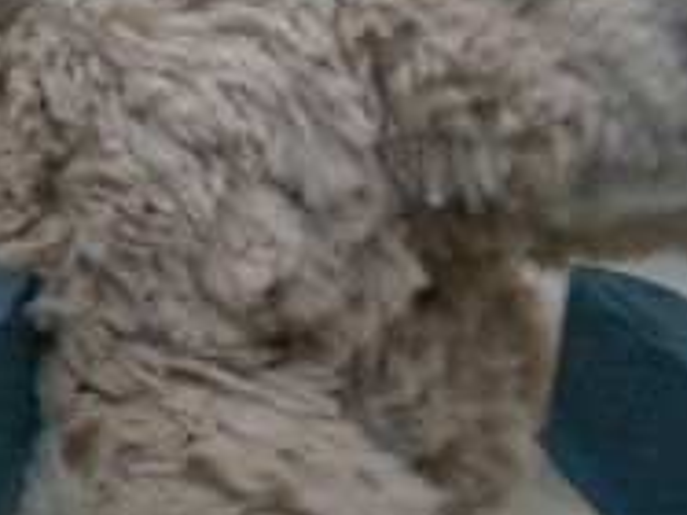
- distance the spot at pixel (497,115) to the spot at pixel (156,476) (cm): 6
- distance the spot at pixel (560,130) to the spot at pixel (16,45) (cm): 7
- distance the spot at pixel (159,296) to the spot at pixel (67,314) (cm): 1
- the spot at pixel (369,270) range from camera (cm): 10
